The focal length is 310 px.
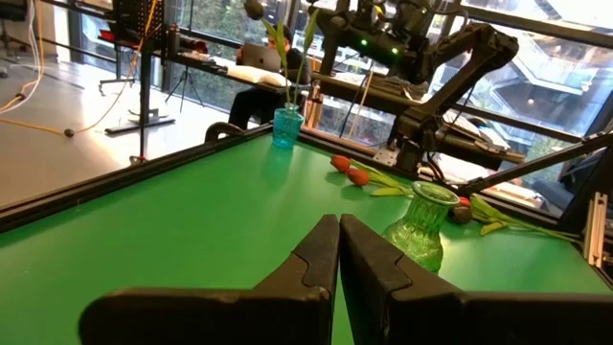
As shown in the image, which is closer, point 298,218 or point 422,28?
point 298,218

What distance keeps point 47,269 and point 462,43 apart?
775mm

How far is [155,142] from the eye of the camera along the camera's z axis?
2.937 meters

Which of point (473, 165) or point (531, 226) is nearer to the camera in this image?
point (531, 226)

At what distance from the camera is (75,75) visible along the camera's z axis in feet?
13.783

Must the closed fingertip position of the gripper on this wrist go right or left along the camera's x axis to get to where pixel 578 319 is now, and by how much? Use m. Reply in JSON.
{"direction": "right", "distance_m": 0.021}

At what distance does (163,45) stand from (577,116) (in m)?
3.799

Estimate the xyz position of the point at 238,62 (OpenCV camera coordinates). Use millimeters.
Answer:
(-628, -1013, 2758)

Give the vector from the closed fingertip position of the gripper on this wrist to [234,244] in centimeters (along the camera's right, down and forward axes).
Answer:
(-10.5, 6.7, 28.1)

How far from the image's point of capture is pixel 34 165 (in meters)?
2.168

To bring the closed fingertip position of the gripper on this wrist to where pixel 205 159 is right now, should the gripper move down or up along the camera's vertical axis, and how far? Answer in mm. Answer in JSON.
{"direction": "up", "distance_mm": 51}

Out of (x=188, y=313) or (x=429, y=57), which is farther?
(x=429, y=57)

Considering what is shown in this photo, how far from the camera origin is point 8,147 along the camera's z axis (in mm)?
2288

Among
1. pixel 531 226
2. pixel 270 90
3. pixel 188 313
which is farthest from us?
pixel 270 90

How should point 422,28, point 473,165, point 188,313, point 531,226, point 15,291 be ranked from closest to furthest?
point 188,313 < point 15,291 < point 422,28 < point 531,226 < point 473,165

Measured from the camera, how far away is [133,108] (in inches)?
136.54

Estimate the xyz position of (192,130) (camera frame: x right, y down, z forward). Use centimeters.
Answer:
(-130.5, -50.6, 344.1)

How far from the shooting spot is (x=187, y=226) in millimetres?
400

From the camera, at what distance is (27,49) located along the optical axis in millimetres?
3913

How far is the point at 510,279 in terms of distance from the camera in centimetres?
47.3

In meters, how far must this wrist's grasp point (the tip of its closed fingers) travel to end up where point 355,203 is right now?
0.478

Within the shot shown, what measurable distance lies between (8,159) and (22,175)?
0.275m

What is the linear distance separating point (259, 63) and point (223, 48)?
1.283 metres

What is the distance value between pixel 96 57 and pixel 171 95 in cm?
107.9

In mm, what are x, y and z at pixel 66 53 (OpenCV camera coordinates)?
(-3307, -1677, 4174)

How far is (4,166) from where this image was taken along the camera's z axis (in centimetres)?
207.4

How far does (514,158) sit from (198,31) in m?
3.747
